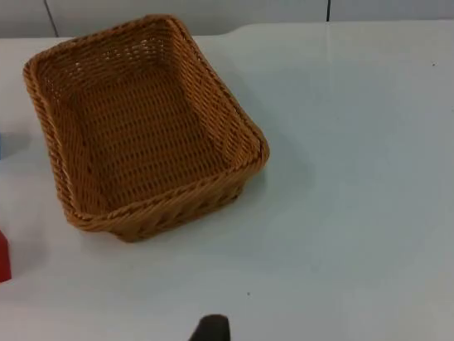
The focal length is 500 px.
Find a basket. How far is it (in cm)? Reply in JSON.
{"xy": [154, 145], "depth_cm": 56.0}
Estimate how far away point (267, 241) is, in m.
0.483
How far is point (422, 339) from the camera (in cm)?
41.2
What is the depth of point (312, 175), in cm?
53.8
